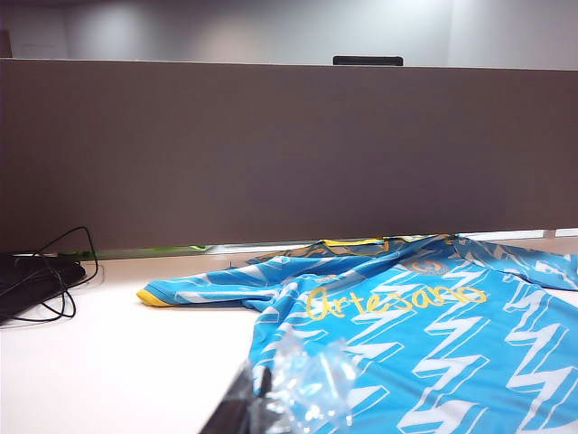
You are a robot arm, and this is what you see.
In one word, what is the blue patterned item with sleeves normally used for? Wearing
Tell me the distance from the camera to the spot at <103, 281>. 66.8 cm, roughly.
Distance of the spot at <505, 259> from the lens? 77.4 cm.
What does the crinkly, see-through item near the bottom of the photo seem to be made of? Clear plastic
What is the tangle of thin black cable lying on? The white table
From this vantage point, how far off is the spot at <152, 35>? Roughly 295.5 cm.
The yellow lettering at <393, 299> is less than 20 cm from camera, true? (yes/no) no
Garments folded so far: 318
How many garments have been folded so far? 318 garments
